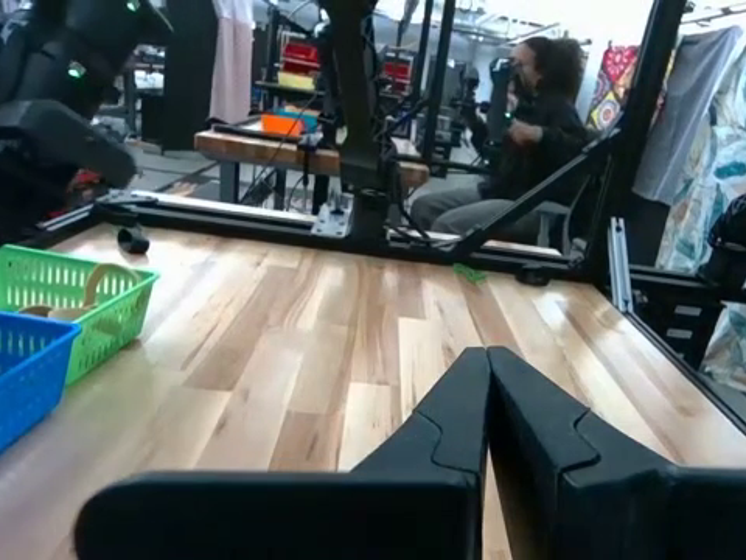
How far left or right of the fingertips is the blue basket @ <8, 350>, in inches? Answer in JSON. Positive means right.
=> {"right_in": -11.9}
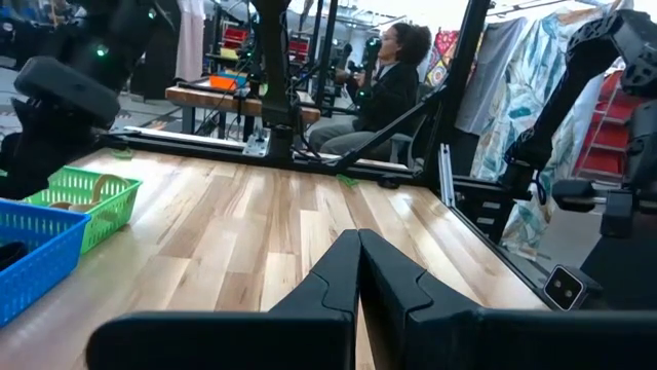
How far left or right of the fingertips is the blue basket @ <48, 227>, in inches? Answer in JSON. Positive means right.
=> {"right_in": -11.6}
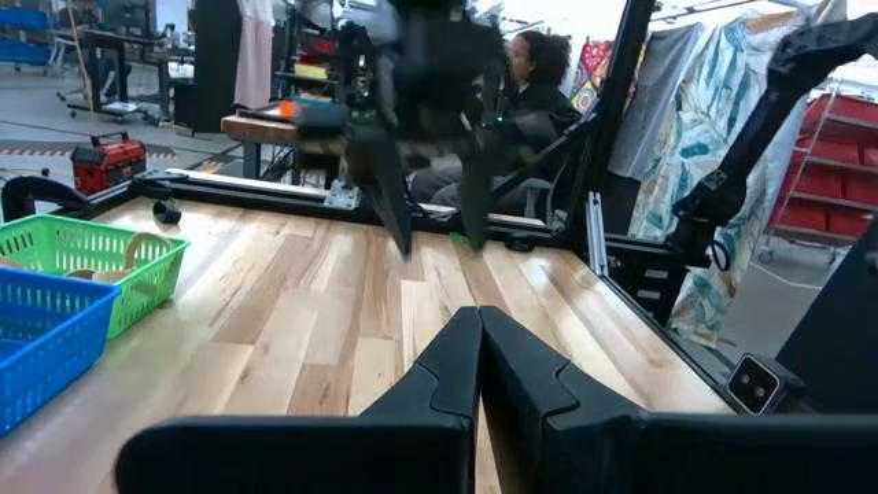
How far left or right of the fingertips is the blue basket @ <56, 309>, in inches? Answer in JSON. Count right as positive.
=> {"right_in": -11.9}
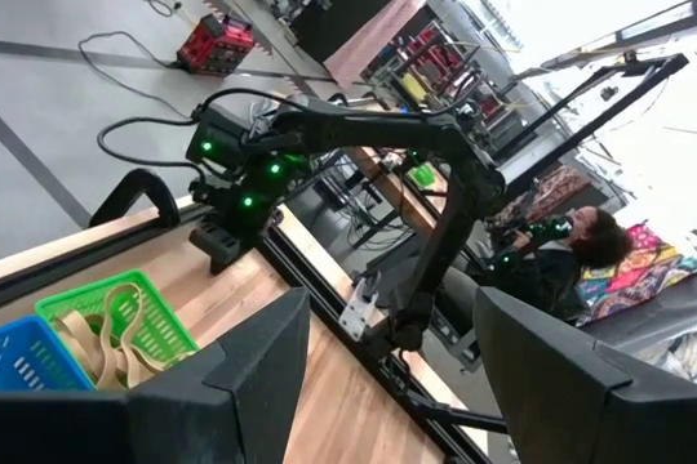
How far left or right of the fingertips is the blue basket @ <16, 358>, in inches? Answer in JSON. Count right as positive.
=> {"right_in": -11.7}
